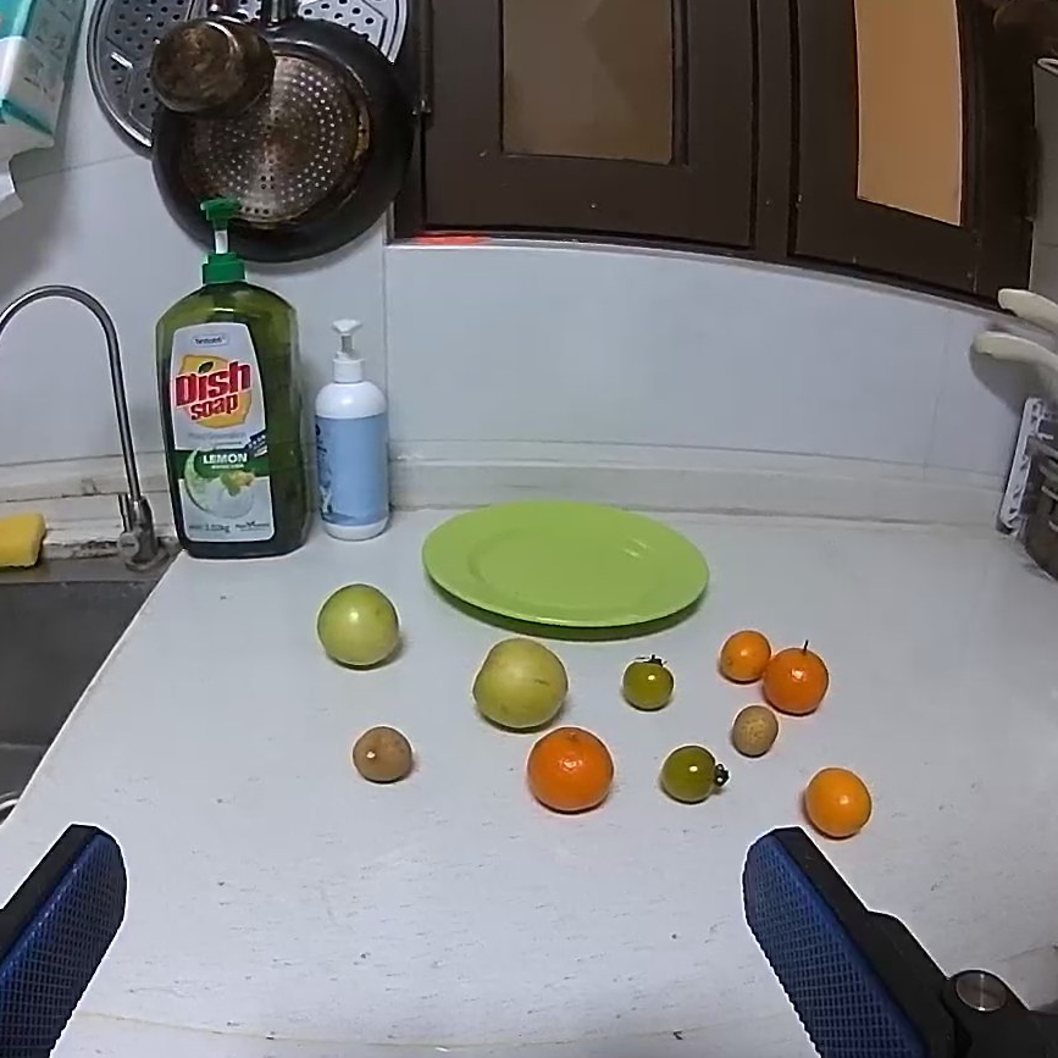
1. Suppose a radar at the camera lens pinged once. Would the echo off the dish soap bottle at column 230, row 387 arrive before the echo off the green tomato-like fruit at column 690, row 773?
no
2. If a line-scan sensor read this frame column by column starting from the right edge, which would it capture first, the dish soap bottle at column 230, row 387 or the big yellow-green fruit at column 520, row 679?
the big yellow-green fruit
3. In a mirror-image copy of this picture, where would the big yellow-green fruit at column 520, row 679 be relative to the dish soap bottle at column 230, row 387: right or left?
left
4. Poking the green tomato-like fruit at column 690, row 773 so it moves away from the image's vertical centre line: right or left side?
left
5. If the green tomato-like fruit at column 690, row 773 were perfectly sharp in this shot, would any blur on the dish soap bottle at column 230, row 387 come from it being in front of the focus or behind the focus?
behind the focus
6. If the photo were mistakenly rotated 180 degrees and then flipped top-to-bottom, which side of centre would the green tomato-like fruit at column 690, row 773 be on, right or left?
left
